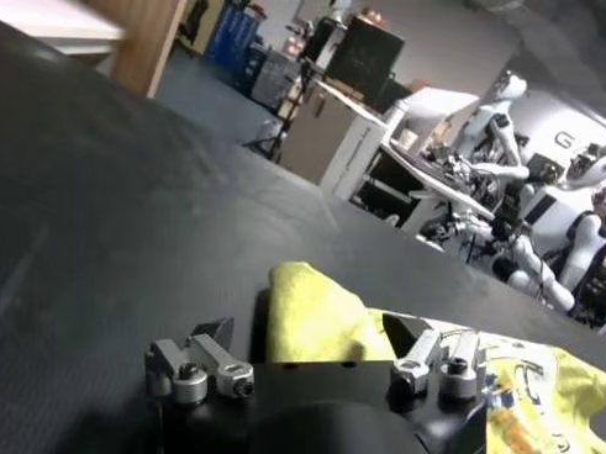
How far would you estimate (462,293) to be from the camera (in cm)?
54.9

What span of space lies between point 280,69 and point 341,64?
3452 mm

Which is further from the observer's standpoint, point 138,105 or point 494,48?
point 494,48

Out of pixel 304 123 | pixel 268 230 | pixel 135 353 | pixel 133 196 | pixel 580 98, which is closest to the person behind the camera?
pixel 135 353

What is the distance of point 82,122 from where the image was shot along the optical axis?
1.269 feet

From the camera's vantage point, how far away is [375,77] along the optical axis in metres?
2.197

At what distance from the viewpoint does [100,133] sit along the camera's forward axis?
387mm

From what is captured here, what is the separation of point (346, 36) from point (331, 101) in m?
1.001

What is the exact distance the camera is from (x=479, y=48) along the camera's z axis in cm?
532.2

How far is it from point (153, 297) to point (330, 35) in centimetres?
318.5

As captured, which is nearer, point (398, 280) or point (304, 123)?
point (398, 280)

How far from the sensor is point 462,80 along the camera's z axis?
544.4cm

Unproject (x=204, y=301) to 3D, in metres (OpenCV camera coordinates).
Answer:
(-0.063, 0.048, 0.259)

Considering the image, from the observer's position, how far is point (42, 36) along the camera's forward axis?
650 millimetres

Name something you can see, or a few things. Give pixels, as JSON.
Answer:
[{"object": "T-shirt", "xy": [325, 323]}]

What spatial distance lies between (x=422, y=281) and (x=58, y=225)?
402 millimetres

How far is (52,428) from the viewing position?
151 mm

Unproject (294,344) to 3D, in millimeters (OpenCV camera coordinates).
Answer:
(-5, 72, 249)
